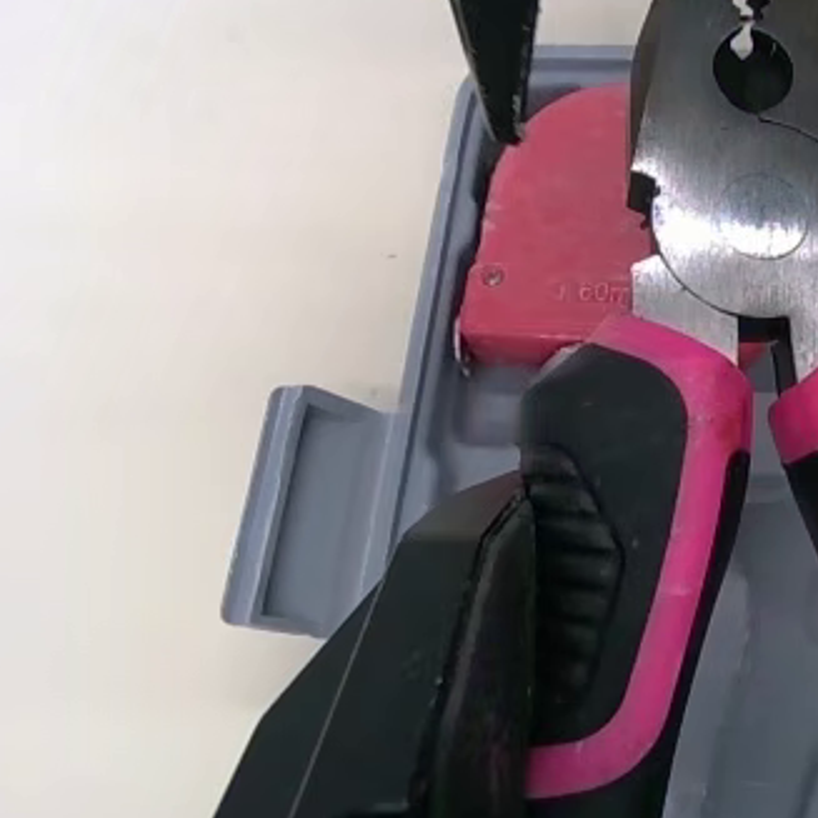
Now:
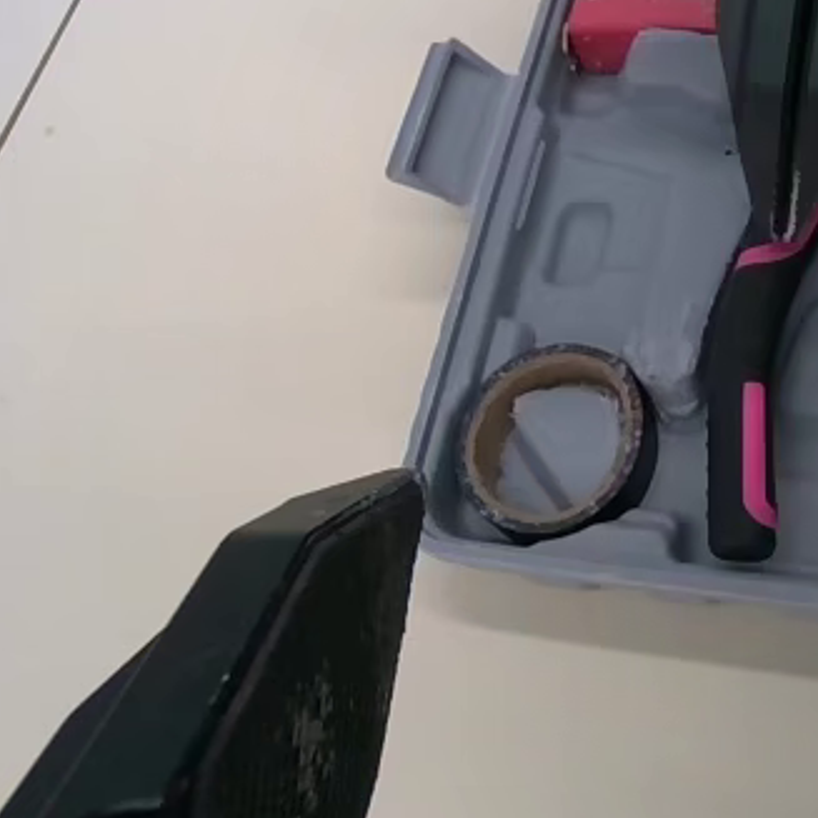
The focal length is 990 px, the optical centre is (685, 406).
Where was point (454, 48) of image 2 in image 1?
[307, 399]
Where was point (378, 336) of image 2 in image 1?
[216, 760]
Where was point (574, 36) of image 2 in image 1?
[468, 338]
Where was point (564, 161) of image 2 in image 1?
hidden
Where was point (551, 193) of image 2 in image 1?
hidden
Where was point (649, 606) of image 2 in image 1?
out of view
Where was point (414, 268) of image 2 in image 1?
[258, 652]
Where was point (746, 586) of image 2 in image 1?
out of view
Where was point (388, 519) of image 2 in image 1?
on the gripper
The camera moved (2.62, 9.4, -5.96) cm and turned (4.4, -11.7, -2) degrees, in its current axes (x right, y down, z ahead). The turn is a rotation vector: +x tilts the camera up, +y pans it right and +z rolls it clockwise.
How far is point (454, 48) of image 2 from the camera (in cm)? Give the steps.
In image 1: (307, 399)
Lens distortion: small
Corrected for the turn = (307, 399) rotated by (-4.4, 11.7, 2) degrees = (523, 465)
Parallax in y = 465 - 48 = 417 px
Pixels from centre = 465 - 406 = 59 px
Depth = (focal length * move down - pixels from centre * move ahead) / parallax = (990 * 9.4 - 59 * (-5.96)) / 417 = (9306 - (-351.64)) / 417 = 9657.64 / 417 = 23.2 cm
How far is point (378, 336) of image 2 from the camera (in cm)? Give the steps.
In image 1: (216, 760)
Lens distortion: small
Corrected for the turn = (216, 760) rotated by (-4.4, 11.7, 2) degrees = (423, 806)
Parallax in y = 806 - 336 = 470 px
Pixels from centre = 806 - 406 = 400 px
Depth = (focal length * move down - pixels from centre * move ahead) / parallax = (990 * 9.4 - 400 * (-5.96)) / 470 = (9306 - (-2384)) / 470 = 11690 / 470 = 24.9 cm
